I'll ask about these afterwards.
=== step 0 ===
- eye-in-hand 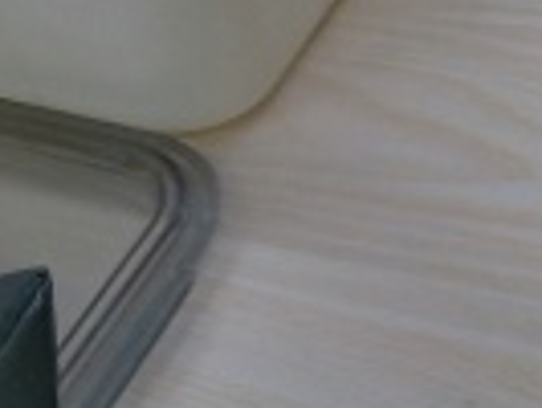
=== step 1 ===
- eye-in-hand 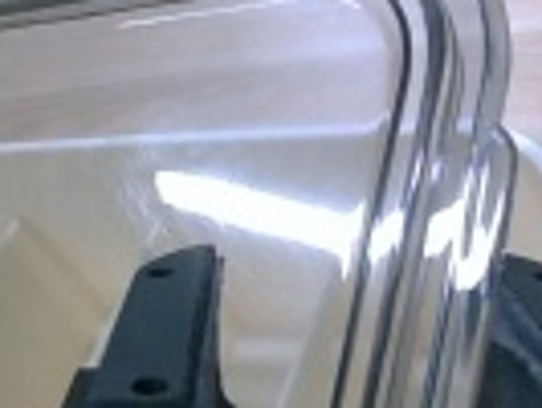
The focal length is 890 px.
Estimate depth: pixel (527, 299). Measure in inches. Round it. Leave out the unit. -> 4
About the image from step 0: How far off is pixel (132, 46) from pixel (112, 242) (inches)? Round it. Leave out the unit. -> 2
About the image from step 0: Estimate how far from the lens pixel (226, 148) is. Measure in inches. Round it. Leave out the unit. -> 9
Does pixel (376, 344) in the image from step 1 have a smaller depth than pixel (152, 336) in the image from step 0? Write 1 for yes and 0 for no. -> 1
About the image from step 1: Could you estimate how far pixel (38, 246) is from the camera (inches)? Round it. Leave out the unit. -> 9
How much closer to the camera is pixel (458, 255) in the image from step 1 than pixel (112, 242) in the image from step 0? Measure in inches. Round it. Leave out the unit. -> 4
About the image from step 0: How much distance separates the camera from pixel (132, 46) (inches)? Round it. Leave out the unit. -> 8
